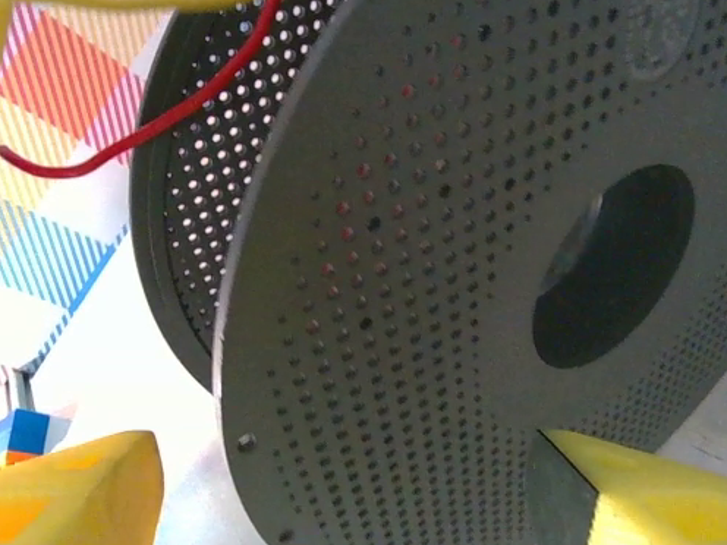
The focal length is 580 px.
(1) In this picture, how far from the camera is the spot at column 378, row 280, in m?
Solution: 0.106 m
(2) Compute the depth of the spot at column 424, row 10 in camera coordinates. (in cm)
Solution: 8.4 cm
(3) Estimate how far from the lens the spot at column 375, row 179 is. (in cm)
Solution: 9.5 cm
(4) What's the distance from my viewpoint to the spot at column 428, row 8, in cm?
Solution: 8.4 cm
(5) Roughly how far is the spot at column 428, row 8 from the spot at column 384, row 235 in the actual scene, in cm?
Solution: 3.7 cm
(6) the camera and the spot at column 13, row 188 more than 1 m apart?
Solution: no
